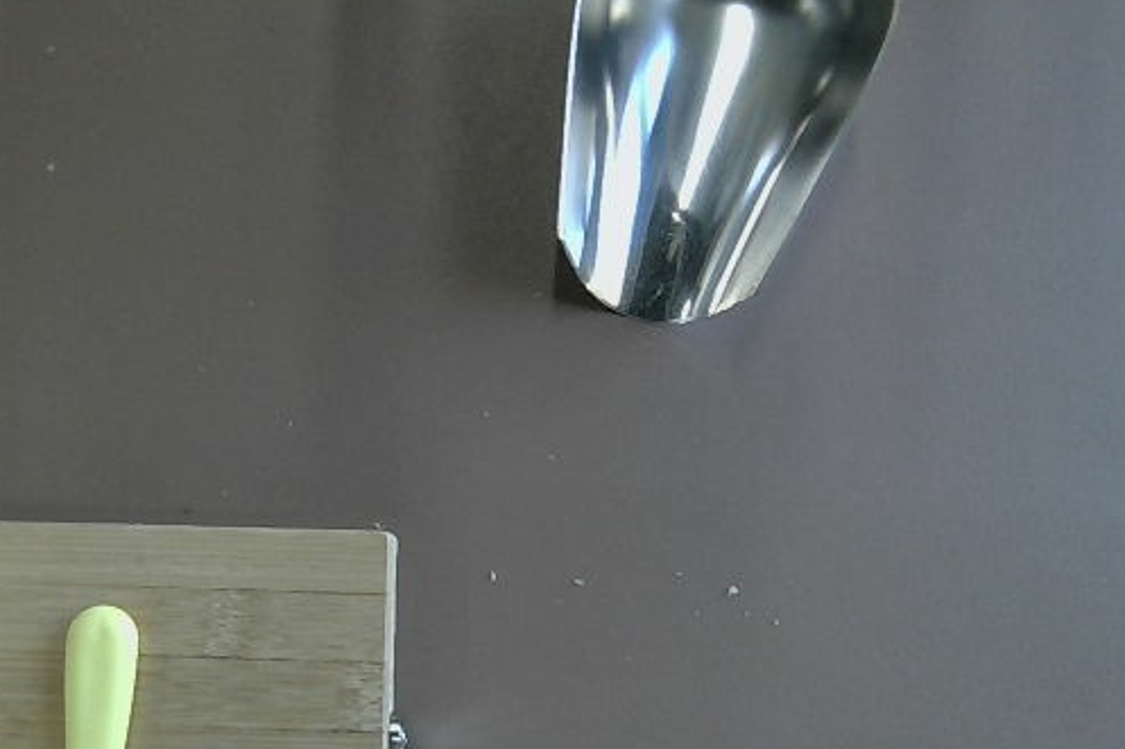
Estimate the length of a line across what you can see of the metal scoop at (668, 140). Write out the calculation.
Real size ≈ 8.6 cm
Edge pixels: (561, 134), (832, 151)
Apparent size = √((832 - 561)² + (151 - 134)²) = 272 px
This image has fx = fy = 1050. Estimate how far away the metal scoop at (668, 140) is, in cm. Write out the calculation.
Distance from the camera = focal length · real size / apparent size = 1050 · 8.6 / 272 = 33.2 cm
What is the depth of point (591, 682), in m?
0.353
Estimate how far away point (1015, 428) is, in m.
0.354
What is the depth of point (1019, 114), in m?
0.358
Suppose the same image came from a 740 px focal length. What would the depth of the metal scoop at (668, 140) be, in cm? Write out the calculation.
Distance from the camera = focal length · real size / apparent size = 740 · 8.6 / 272 = 23.4 cm
